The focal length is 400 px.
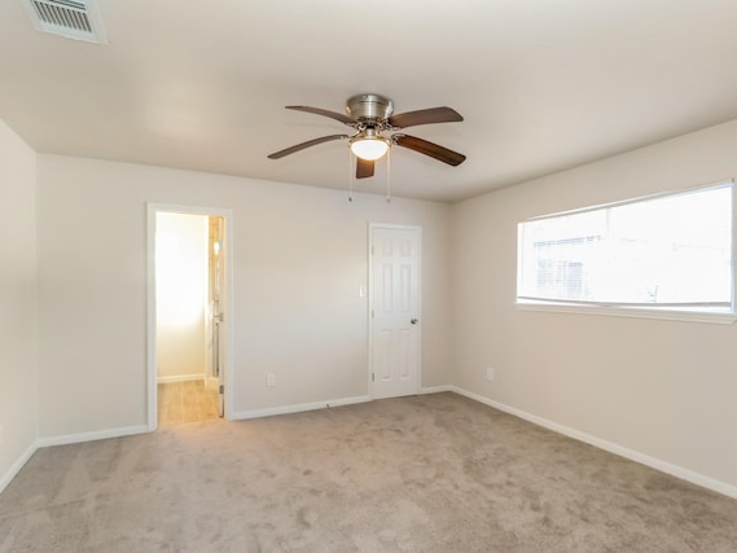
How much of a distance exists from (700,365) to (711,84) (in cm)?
181

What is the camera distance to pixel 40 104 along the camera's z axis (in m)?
2.41

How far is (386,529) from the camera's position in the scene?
7.45 feet

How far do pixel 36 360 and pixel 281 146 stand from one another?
106 inches

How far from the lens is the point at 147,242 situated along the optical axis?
3.71 metres

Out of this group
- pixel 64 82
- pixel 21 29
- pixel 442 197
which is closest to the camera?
pixel 21 29

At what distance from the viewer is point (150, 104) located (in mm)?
2391

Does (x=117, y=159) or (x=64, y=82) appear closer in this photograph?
(x=64, y=82)

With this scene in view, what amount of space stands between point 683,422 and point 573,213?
1.87 metres

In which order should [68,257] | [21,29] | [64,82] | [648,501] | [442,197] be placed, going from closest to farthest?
[21,29], [64,82], [648,501], [68,257], [442,197]

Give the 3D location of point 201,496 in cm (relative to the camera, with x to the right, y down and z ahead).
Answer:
(-107, 142, 260)

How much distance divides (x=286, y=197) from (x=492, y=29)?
9.79 ft

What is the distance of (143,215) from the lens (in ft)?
12.1

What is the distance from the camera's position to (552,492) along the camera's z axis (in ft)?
8.73

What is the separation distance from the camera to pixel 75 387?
11.4 ft

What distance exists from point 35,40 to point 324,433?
3.30 metres

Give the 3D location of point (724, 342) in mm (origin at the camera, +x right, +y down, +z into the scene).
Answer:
(2345, 435, 2664)

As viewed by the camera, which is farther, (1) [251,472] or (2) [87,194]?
(2) [87,194]

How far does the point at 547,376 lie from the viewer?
3927 millimetres

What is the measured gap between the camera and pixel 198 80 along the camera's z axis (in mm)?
2106

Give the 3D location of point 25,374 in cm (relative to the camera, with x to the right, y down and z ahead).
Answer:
(-265, 76, 311)

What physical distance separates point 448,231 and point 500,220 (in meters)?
0.87

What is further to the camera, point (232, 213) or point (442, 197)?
point (442, 197)
